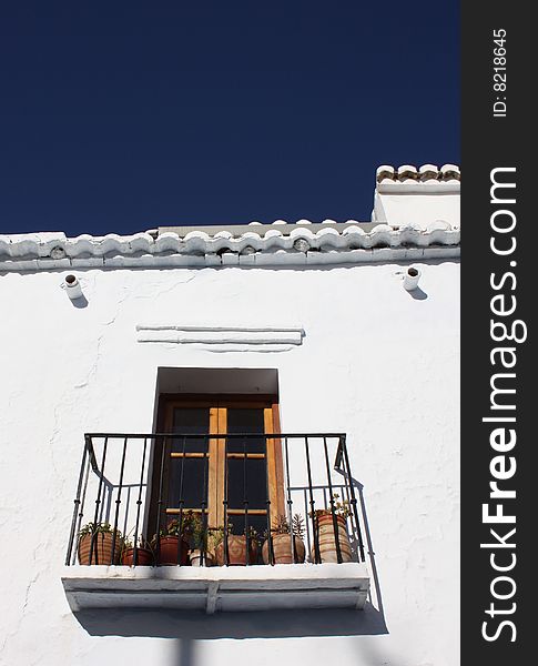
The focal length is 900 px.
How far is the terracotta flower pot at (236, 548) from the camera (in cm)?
507.4
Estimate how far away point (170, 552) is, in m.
5.027
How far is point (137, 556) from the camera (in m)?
4.992
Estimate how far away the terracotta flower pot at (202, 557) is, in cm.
507.8
